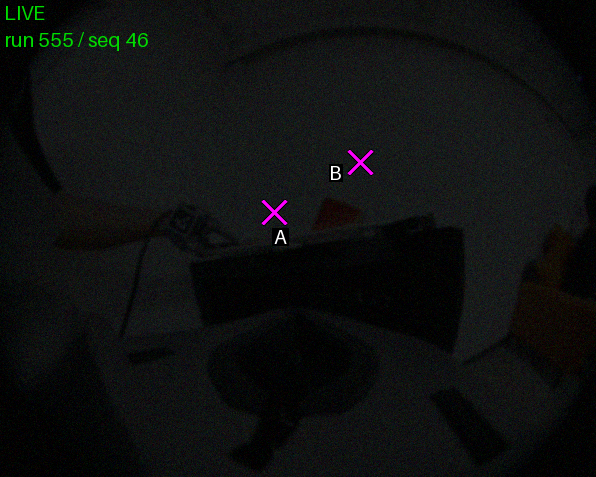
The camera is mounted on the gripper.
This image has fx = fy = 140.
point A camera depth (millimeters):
610
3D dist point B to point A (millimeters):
430
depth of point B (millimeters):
517
